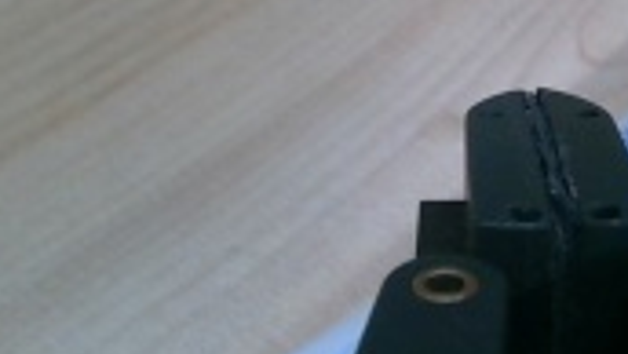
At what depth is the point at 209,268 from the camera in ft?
0.522

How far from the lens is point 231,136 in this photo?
169 mm

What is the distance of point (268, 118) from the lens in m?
0.170

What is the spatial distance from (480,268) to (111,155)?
0.363 feet

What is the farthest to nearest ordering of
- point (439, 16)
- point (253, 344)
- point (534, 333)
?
point (439, 16) > point (253, 344) > point (534, 333)

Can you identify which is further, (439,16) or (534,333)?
(439,16)

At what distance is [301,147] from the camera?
16.7cm

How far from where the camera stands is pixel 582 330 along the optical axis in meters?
0.077

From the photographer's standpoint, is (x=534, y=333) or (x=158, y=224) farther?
(x=158, y=224)

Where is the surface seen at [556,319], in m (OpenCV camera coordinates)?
(0.024, 0.014, 0.077)

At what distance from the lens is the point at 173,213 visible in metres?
0.163

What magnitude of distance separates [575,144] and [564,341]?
2.3 centimetres

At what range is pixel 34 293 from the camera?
159 mm

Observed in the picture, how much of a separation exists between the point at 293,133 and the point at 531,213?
0.312 feet

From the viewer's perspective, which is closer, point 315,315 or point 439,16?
point 315,315

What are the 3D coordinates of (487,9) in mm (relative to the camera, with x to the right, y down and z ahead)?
(40, -39, 177)

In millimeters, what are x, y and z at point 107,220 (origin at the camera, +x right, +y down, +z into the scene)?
(-39, 8, 163)

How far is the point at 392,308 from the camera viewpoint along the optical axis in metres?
0.070

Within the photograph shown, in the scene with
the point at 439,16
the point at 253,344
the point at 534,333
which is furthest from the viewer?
the point at 439,16

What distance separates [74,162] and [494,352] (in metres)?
0.122

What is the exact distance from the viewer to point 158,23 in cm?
17.9

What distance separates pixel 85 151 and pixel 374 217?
59mm
